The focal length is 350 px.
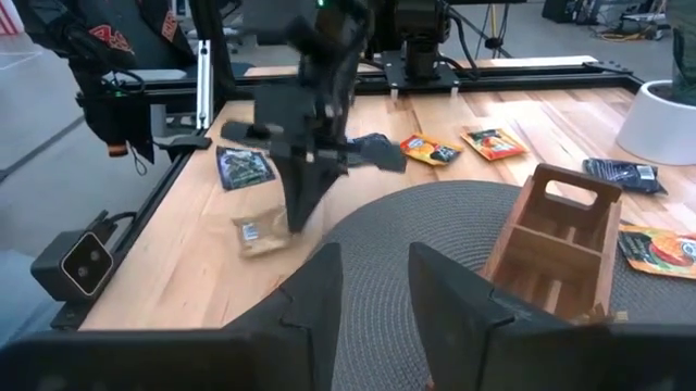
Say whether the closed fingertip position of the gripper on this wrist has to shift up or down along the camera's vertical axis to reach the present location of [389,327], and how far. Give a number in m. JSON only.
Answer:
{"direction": "down", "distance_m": 0.083}

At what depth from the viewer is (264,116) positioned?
27.9 cm

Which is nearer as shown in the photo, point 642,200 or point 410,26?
point 642,200

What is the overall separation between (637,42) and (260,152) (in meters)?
4.49

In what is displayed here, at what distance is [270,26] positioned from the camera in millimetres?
254

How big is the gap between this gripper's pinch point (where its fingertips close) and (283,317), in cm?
5.3

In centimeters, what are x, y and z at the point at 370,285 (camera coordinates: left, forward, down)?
(-2.2, 30.9, 7.6)

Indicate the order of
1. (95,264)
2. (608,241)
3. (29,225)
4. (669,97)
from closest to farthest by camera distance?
(608,241)
(95,264)
(669,97)
(29,225)

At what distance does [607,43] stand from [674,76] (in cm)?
407.3

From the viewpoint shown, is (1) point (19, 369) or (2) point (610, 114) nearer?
(1) point (19, 369)

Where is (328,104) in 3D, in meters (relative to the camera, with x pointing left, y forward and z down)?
(0.014, 0.296, -0.078)

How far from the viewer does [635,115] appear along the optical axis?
1.474ft

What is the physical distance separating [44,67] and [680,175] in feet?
15.87

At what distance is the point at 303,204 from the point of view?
33.6 centimetres

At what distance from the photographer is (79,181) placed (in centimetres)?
198.9

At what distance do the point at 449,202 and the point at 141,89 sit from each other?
61.7 centimetres

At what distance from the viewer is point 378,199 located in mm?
404

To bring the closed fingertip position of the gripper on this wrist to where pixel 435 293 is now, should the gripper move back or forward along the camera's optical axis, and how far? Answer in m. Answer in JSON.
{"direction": "back", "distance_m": 0.026}

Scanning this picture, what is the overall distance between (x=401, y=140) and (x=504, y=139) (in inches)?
5.60

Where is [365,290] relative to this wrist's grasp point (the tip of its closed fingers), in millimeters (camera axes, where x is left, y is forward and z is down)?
(-7, 196, 61)

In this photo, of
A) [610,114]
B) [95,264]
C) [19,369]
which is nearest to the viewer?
[19,369]

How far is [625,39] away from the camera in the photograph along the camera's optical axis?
358.2 cm

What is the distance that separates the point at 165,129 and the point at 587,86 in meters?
0.76

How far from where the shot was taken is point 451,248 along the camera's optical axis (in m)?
0.34

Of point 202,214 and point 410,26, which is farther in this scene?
point 410,26

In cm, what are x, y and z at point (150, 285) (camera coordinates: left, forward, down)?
(17.8, 32.1, 7.9)

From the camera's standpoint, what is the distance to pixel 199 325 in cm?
28.6
